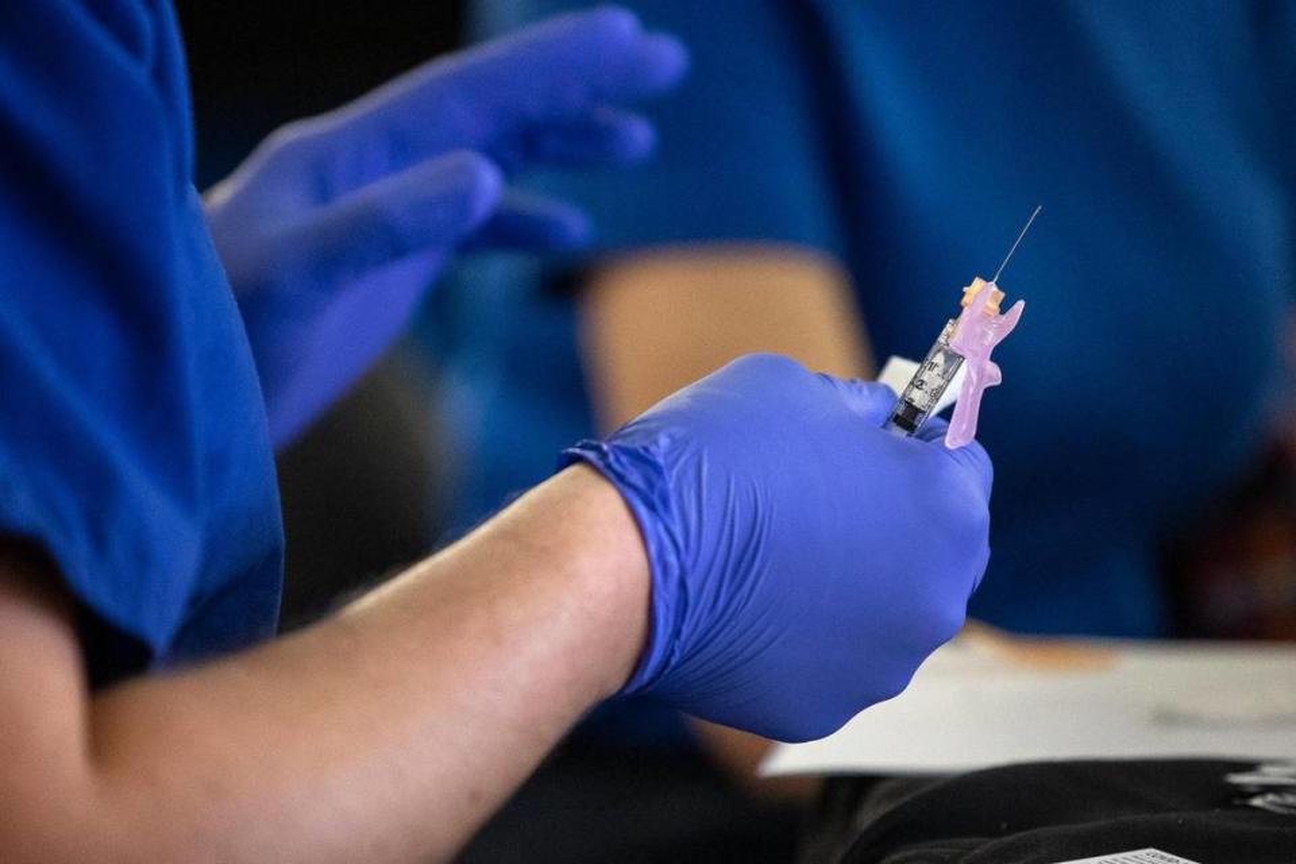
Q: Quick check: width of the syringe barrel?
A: 10 mm
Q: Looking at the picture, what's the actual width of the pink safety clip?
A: 14 mm
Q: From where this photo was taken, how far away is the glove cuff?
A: 562 mm
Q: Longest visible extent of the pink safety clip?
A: 45 mm
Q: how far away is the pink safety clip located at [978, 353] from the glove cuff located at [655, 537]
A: 109 mm
